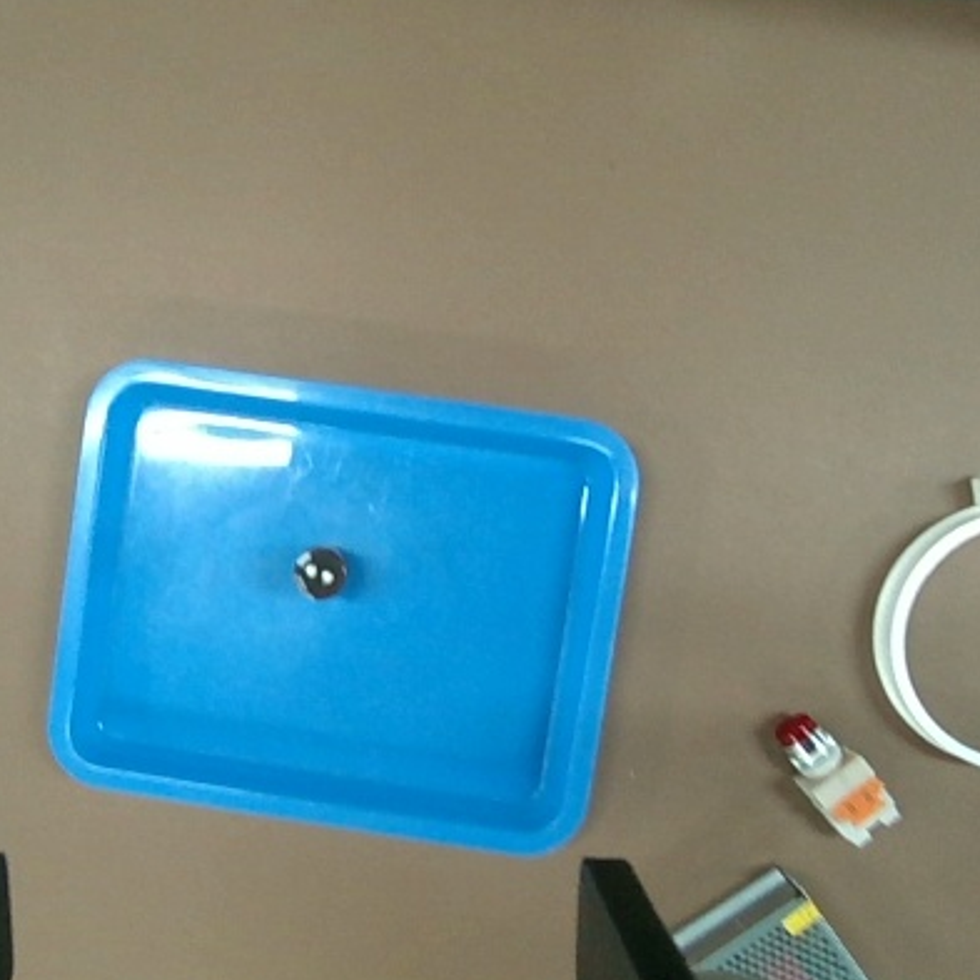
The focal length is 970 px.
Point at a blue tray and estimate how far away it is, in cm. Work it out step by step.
Location: (110, 734)
Opposite edges: (68, 566), (614, 647)
Size in pixels = sqrt((614 - 68)**2 + (647 - 566)**2) = 552 px
True size ~ 33.7 cm
Depth = focal length * true size / size in pixels = 970 * 33.7 / 552 = 59.2 cm
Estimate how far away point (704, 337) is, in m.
0.596
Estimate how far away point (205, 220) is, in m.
0.607
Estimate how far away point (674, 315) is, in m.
0.596
